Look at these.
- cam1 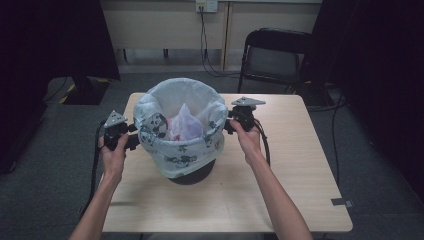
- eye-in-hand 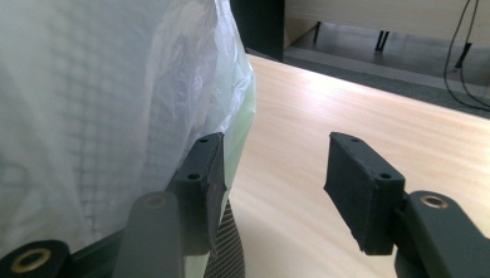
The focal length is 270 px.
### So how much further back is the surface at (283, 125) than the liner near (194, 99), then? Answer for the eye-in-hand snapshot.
Approximately 244 millimeters

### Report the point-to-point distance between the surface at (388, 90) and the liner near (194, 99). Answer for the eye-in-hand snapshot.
Approximately 1519 millimeters

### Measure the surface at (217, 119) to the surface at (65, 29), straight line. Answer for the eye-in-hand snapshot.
Approximately 68 millimeters

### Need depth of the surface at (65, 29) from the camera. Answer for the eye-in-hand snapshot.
Approximately 69 millimeters

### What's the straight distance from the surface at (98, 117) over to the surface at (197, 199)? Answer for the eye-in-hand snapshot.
Approximately 38 millimeters

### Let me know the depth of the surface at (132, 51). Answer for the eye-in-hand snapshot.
Approximately 85 millimeters

